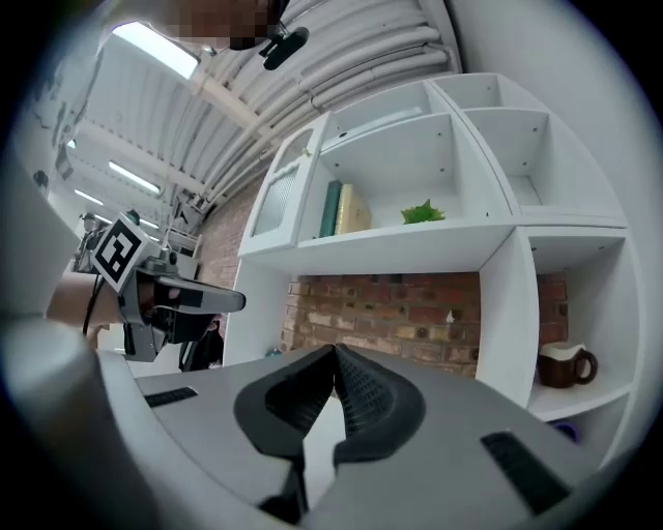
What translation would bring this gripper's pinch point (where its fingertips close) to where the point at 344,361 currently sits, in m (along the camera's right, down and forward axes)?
(0.015, 0.011, -0.014)

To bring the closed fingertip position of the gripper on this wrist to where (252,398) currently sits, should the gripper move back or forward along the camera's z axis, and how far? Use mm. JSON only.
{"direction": "back", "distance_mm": 63}

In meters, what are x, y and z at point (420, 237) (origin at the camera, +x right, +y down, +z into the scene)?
(0.145, -0.045, 0.237)

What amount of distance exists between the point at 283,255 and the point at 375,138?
0.430 meters

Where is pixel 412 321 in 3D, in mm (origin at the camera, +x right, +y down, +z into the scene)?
(261, 186, 460)

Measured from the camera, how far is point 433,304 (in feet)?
1.443

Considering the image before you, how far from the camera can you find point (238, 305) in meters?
0.159

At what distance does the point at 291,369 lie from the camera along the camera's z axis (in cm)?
6.9

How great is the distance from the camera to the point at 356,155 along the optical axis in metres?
0.433

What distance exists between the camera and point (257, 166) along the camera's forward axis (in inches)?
65.61

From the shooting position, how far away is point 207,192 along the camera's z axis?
2.422m

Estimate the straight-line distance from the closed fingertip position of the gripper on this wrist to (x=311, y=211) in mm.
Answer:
380

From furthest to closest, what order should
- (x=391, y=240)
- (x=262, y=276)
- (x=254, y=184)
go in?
(x=254, y=184)
(x=262, y=276)
(x=391, y=240)

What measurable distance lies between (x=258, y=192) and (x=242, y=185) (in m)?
0.861

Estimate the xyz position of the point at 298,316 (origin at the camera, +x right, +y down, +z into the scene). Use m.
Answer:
(-0.164, 0.251, 0.724)

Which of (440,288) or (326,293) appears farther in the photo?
(326,293)

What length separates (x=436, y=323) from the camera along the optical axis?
418 mm

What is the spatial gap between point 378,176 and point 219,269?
1.823 metres

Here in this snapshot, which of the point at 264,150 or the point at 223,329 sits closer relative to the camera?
the point at 223,329

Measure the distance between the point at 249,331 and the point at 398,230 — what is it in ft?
1.980

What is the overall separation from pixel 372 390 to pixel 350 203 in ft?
1.524

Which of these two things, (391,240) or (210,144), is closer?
(391,240)

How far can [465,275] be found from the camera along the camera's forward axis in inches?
16.02

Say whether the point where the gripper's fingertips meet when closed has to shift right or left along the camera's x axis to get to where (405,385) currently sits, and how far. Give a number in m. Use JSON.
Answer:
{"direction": "right", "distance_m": 0.038}

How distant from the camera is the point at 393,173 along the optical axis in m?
0.470

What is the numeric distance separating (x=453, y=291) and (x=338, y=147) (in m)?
0.576

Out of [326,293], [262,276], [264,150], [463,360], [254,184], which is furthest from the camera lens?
[254,184]
